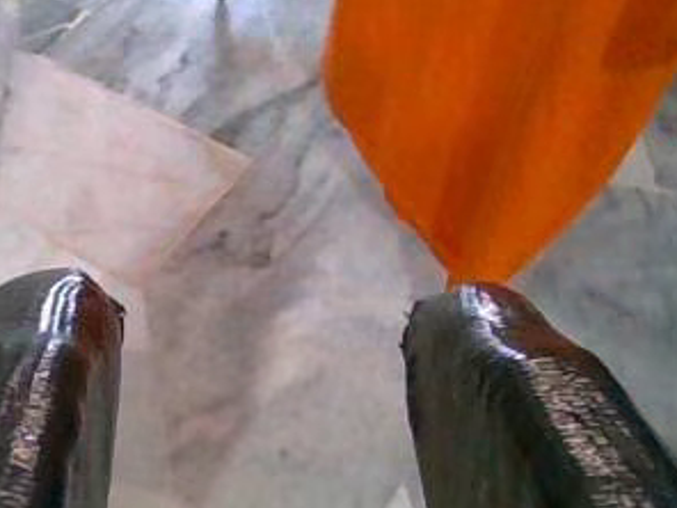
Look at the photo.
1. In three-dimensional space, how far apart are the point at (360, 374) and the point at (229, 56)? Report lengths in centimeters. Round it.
44 centimeters
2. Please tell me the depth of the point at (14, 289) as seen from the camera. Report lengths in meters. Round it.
0.09 meters
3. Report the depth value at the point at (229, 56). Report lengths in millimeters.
1094 millimeters
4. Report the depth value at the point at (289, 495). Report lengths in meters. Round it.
0.80 meters
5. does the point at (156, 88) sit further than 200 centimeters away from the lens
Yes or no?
No
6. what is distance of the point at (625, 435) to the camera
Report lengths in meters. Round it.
0.07 meters
